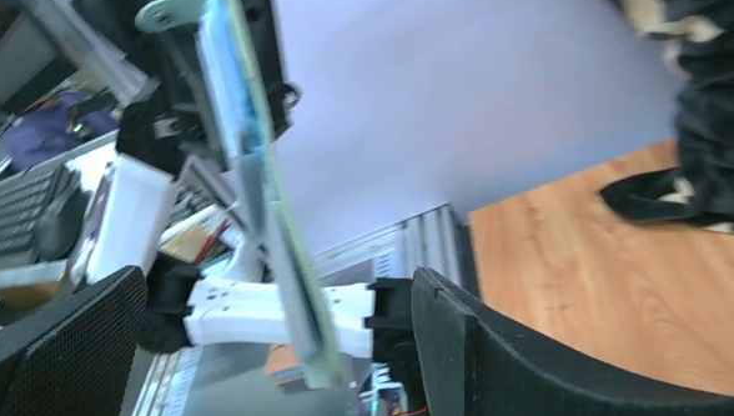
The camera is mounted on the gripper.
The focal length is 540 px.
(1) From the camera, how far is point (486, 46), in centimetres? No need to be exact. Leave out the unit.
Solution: 70
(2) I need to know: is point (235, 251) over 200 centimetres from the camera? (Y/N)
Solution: N
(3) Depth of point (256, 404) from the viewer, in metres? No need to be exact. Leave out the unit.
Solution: 0.75
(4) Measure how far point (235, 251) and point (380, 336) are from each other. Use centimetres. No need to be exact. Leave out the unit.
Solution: 50
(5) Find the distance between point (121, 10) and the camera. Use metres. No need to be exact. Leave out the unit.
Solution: 0.34
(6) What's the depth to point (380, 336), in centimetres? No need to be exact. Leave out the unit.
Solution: 53
